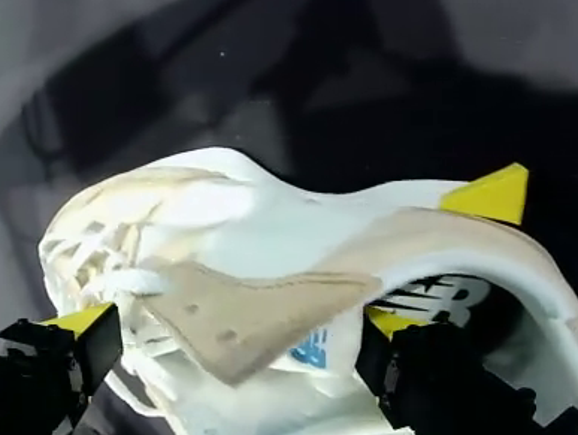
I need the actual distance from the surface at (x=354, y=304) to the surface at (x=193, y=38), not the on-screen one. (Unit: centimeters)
16.8 centimeters
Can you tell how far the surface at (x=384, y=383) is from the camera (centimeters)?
8.0 centimeters
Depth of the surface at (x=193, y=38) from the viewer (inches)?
6.2 inches
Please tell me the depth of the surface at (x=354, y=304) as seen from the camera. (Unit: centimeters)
7.2 centimeters
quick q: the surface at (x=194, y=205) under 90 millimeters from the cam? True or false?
false
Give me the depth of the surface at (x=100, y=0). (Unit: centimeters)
16.4 centimeters
